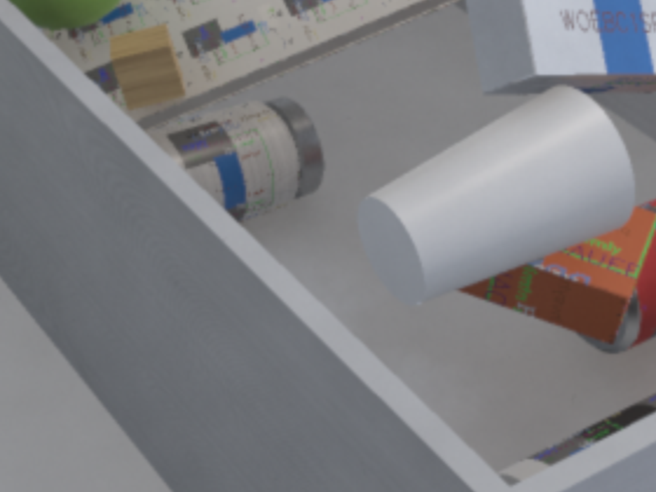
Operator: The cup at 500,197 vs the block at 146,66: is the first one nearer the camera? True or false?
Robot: true
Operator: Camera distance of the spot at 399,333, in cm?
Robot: about 78.0 centimeters
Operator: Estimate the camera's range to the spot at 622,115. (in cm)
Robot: about 95.7 centimeters
